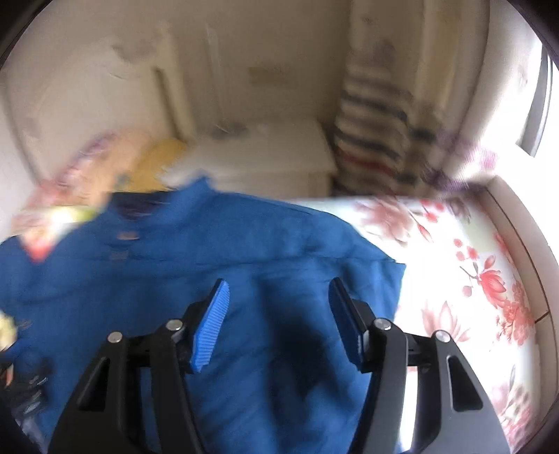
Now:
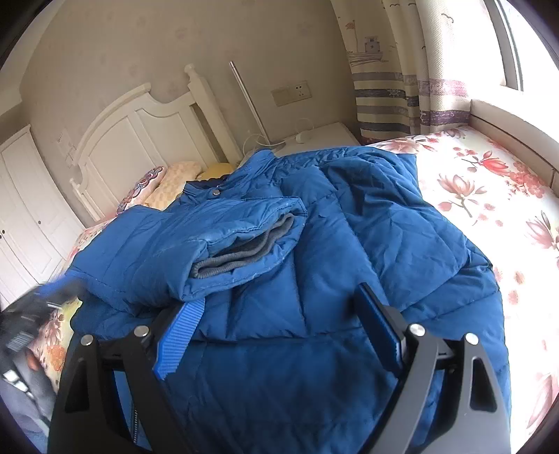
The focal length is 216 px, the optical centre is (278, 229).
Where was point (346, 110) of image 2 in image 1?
[324, 106]
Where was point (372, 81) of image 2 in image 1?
[369, 90]
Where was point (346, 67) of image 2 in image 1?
[340, 60]
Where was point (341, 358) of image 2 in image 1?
on the gripper
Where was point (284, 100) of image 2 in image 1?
[260, 81]
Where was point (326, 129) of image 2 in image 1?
[299, 124]
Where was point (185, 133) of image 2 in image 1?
[142, 100]
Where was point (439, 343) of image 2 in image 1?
on the gripper
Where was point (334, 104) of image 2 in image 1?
[315, 98]
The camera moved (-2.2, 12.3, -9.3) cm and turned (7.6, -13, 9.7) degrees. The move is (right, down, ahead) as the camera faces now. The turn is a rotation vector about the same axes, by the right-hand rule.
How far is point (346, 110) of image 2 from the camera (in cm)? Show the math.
In image 1: (324, 106)
Lens distortion: too large to triangulate
Estimated depth ≈ 88.1 cm
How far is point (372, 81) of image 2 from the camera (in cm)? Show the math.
In image 1: (369, 90)
Lens distortion: too large to triangulate
Estimated depth ≈ 53.9 cm
